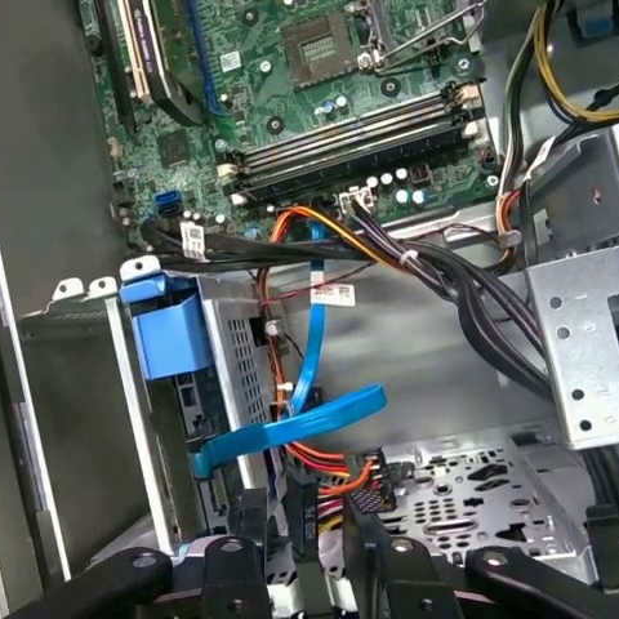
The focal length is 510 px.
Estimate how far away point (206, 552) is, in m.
0.110
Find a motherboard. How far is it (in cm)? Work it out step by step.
Position in the image: (246, 108)
Edges: (104, 125), (479, 96)
Apparent span = √((479 − 104)² + (125 − 96)²) = 376 px
True span ≈ 24.9 cm
Depth = focal length × true span ÷ apparent span = 510 × 24.9 ÷ 376 = 33.8 cm
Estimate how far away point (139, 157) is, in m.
0.358
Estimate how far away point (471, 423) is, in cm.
32.5
